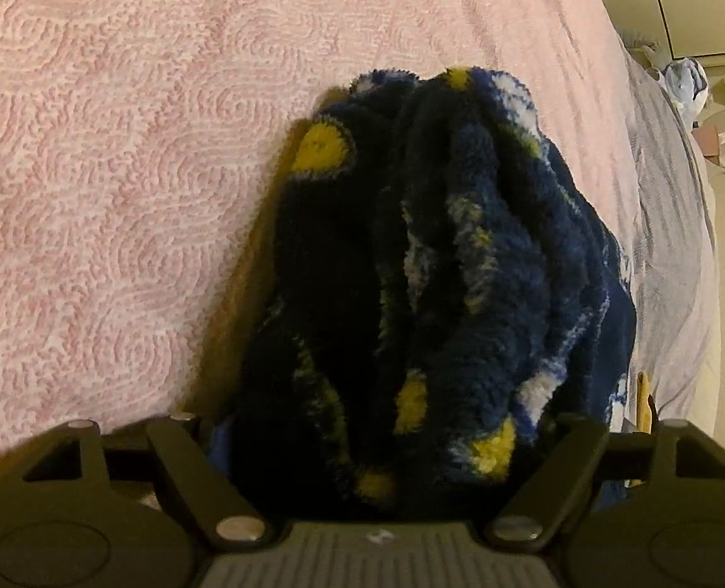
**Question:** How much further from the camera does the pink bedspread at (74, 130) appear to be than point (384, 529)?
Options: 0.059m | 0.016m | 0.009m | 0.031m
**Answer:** 0.031m

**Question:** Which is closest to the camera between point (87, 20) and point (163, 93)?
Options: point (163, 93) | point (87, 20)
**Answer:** point (87, 20)

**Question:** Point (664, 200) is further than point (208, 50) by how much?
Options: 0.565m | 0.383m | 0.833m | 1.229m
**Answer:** 0.833m

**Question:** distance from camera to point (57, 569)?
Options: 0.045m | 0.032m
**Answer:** 0.045m

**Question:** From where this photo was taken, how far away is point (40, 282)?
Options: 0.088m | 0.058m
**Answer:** 0.088m

